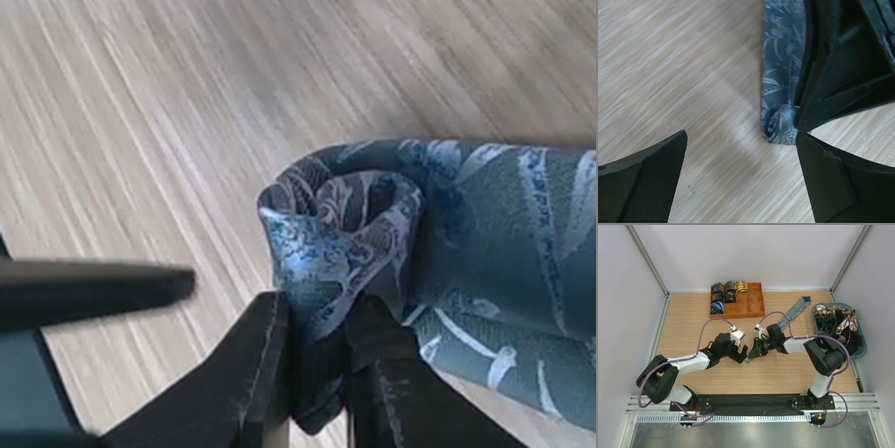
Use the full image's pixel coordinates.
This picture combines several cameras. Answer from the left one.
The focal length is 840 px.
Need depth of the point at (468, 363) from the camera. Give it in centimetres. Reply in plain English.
Looking through the camera, the point at (468, 363) is about 15.7 cm away.
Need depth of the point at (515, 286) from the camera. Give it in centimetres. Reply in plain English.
Looking through the camera, the point at (515, 286) is about 13.7 cm away.
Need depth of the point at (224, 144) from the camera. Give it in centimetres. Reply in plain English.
Looking through the camera, the point at (224, 144) is about 21.7 cm away.
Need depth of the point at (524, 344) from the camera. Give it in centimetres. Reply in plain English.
Looking through the camera, the point at (524, 344) is about 14.4 cm away.
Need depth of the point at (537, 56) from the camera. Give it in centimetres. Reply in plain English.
Looking through the camera, the point at (537, 56) is about 14.0 cm away.
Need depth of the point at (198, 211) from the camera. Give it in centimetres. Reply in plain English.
Looking through the camera, the point at (198, 211) is about 23.1 cm away.
